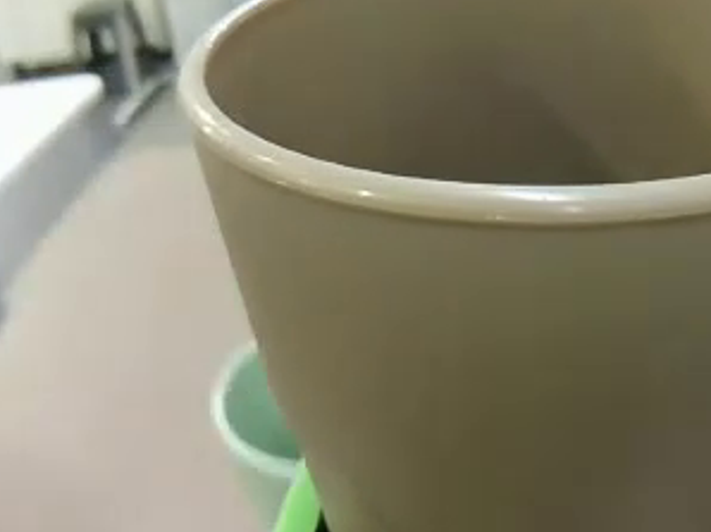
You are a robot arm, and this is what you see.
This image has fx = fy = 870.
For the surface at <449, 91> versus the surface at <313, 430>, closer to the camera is the surface at <313, 430>.
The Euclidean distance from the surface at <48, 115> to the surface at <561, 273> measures 115.3cm.
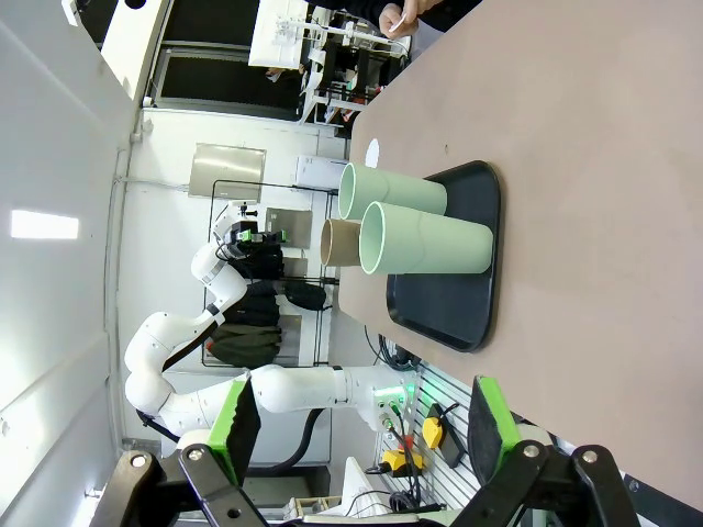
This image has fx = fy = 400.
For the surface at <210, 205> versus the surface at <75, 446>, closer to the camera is the surface at <75, 446>.
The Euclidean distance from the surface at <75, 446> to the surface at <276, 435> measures 233.1cm.
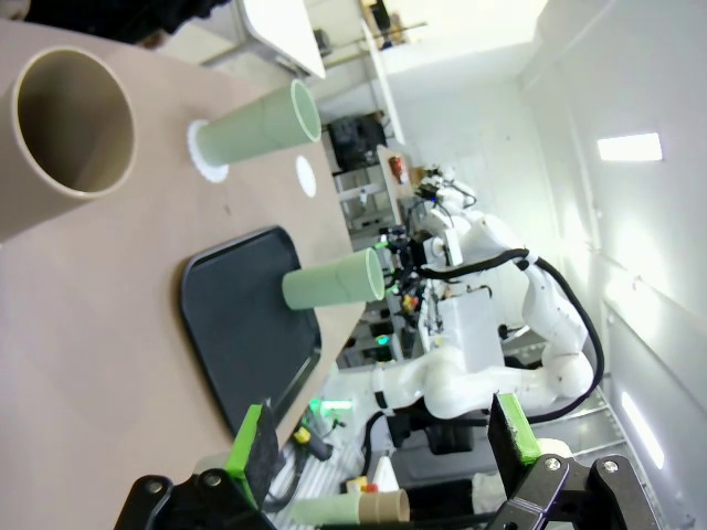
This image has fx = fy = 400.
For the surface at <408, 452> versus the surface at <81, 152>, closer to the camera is the surface at <81, 152>.
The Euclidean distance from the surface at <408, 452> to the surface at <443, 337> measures 163.4cm.
